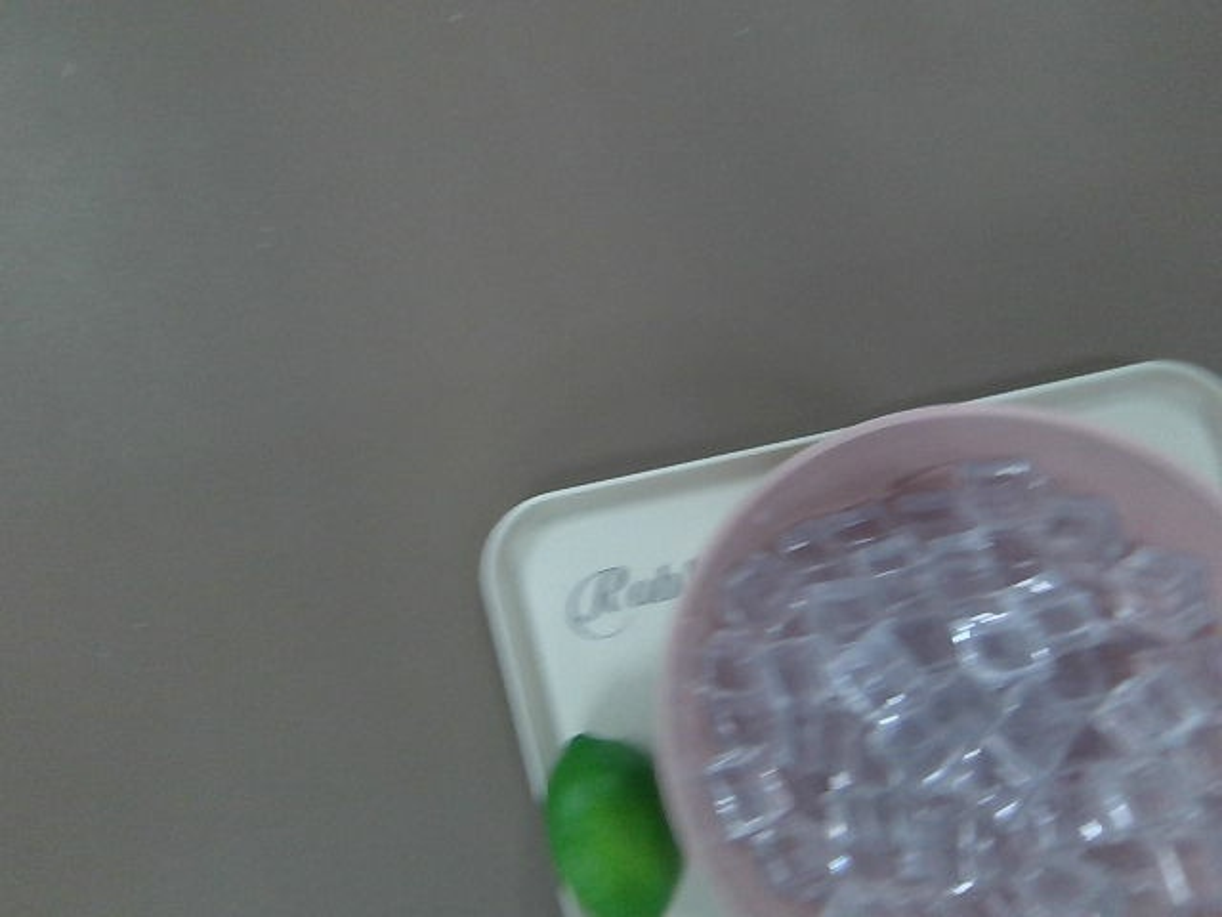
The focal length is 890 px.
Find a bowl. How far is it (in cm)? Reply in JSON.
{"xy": [1169, 507], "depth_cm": 29.6}
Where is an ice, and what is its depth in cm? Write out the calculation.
Pixel: (749, 791)
Endpoints: (728, 754), (763, 825)
Size in the image = √((763 − 728)² + (825 − 754)²) = 79 px
Physical size ≈ 2.5 cm
Depth = focal length × physical size ÷ size in the image = 890 × 2.5 ÷ 79 = 28.2 cm
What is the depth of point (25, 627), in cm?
36.8
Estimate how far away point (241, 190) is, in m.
0.374
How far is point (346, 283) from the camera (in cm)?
36.9
